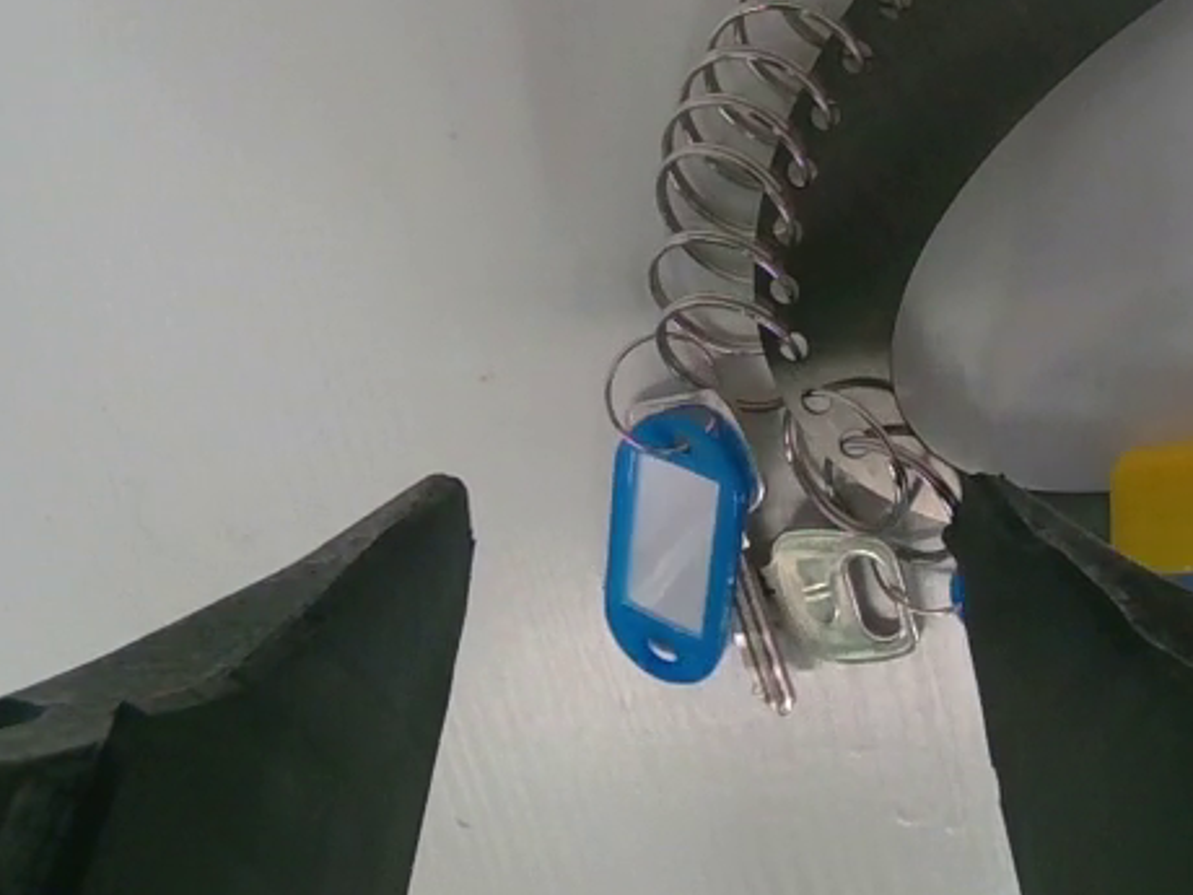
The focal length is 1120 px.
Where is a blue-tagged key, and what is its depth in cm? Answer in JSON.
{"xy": [680, 491], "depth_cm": 16.3}
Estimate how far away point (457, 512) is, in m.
0.139
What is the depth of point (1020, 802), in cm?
12.0
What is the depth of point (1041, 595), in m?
0.112
